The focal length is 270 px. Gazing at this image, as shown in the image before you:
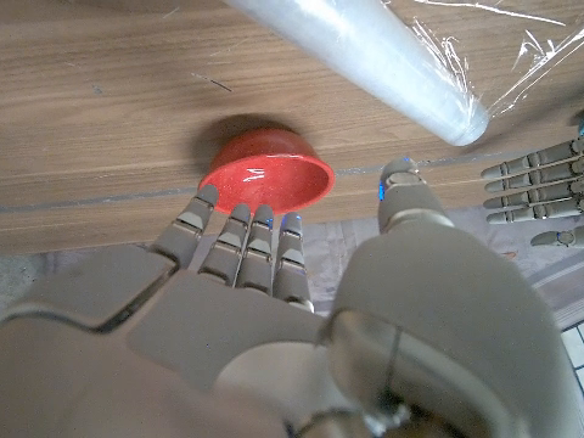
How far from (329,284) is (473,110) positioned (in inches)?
17.55

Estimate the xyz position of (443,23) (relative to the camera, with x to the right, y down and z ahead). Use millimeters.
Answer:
(117, -140, 226)

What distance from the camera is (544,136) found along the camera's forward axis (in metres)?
0.434

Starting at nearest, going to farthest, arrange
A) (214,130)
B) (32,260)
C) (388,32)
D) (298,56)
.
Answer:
1. (388,32)
2. (298,56)
3. (214,130)
4. (32,260)

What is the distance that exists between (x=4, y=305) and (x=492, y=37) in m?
0.981

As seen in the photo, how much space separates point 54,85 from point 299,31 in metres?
0.208

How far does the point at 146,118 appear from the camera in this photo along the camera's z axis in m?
0.263

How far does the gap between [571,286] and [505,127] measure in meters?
0.569

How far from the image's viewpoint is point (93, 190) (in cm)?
37.5

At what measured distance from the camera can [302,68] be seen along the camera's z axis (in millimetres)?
242

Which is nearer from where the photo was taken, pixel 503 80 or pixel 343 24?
pixel 343 24

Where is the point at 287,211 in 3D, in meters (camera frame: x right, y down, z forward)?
(-0.008, -0.010, 0.396)

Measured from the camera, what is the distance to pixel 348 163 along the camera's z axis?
0.417 m

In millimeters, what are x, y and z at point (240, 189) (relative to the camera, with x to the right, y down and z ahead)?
(-73, -38, 370)

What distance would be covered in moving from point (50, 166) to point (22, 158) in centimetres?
2.5

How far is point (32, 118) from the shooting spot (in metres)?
0.238

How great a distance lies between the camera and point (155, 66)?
0.214 metres

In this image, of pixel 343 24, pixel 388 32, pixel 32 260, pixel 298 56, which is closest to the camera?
pixel 343 24

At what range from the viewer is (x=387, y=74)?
20.7 centimetres

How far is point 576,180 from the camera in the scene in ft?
1.120

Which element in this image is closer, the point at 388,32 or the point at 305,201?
the point at 388,32

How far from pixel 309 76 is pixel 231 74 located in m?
0.070

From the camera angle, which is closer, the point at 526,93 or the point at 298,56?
the point at 298,56
